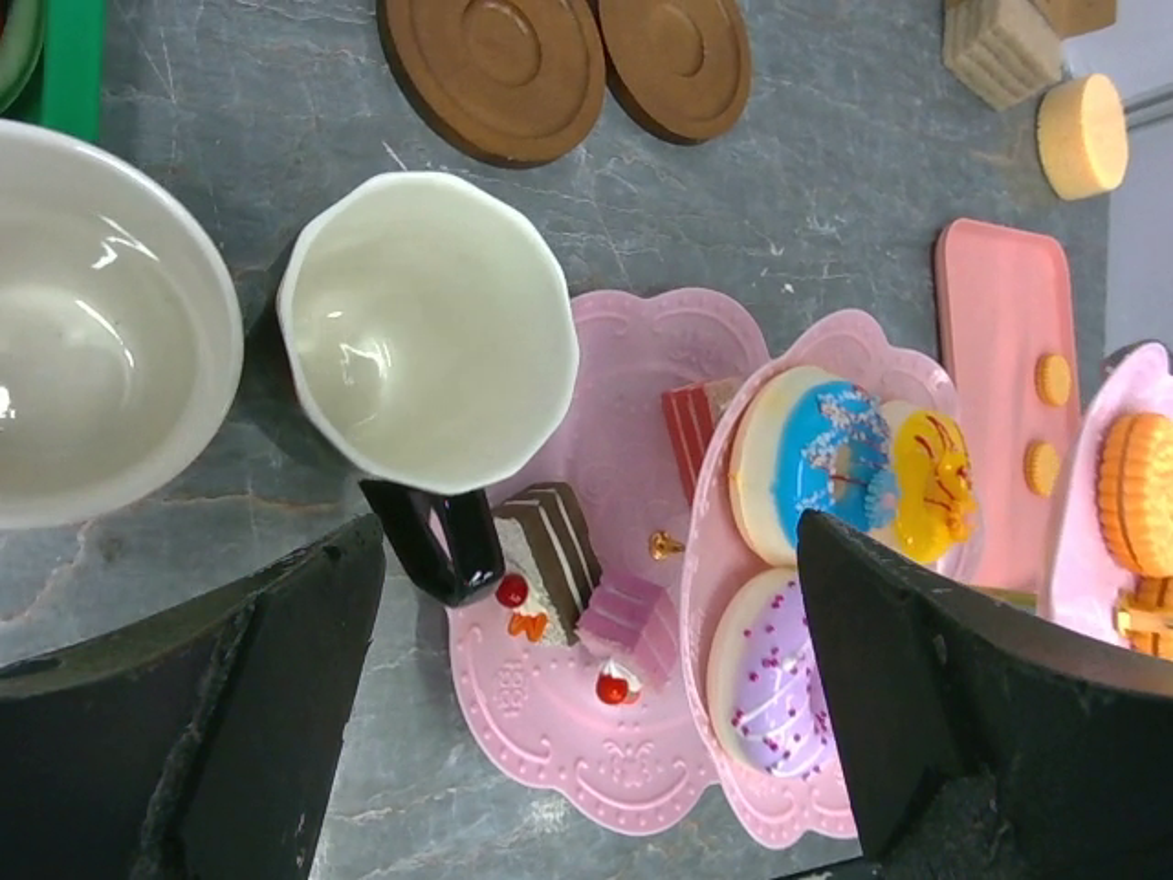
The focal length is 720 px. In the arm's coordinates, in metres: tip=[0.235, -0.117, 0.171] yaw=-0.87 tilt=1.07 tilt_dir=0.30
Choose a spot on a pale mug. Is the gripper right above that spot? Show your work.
Pale mug: pixel (431, 330)
Where the gripper would land: (455, 526)
Offset right in the picture ≈ 0.013 m (as if seen from straight overhead; perspective puts the point's pixel left of the landing spot)
Offset up in the picture ≈ 0.066 m
Picture right, in the arm's axes = (cos(yaw), sin(yaw)) = (cos(-0.87), sin(-0.87)) = (0.645, -0.764)
Picture up, in the arm's axes = (-sin(yaw), cos(yaw)) = (0.764, 0.645)
Move = offset right × picture right + offset up × picture up = 0.013 × (0.645, -0.764) + 0.066 × (0.764, 0.645) = (0.059, 0.033) m
New position = tip + move = (0.235, -0.117) + (0.059, 0.033) = (0.294, -0.084) m
Length of the move = √(0.059² + 0.033²) = 0.068 m
Lined up (within 0.02 m)? 0.068 ≥ 0.02, so no
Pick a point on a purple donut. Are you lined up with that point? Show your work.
Purple donut: pixel (779, 670)
Where the gripper would land: (455, 526)
Offset right in the picture ≈ 0.088 m
Offset up in the picture ≈ -0.044 m
Picture right, in the arm's axes = (cos(yaw), sin(yaw)) = (cos(-0.87), sin(-0.87)) = (0.645, -0.764)
Picture up, in the arm's axes = (-sin(yaw), cos(yaw)) = (0.764, 0.645)
Move = offset right × picture right + offset up × picture up = 0.088 × (0.645, -0.764) + (-0.044) × (0.764, 0.645) = (0.023, -0.096) m
New position = tip + move = (0.235, -0.117) + (0.023, -0.096) = (0.258, -0.213) m
Length of the move = √(0.023² + (-0.096)²) = 0.099 m
Lined up (within 0.02 m)? 0.099 ≥ 0.02, so no
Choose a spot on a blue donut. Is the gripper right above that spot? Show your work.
Blue donut: pixel (825, 459)
Where the gripper would land: (455, 526)
Offset right in the picture ≈ 0.105 m
Offset up in the picture ≈ 0.020 m
Picture right, in the arm's axes = (cos(yaw), sin(yaw)) = (cos(-0.87), sin(-0.87)) = (0.645, -0.764)
Picture up, in the arm's axes = (-sin(yaw), cos(yaw)) = (0.764, 0.645)
Move = offset right × picture right + offset up × picture up = 0.105 × (0.645, -0.764) + 0.020 × (0.764, 0.645) = (0.083, -0.067) m
New position = tip + move = (0.235, -0.117) + (0.083, -0.067) = (0.318, -0.184) m
Length of the move = √(0.083² + (-0.067)²) = 0.107 m
Lined up (within 0.02 m)? 0.107 ≥ 0.02, so no
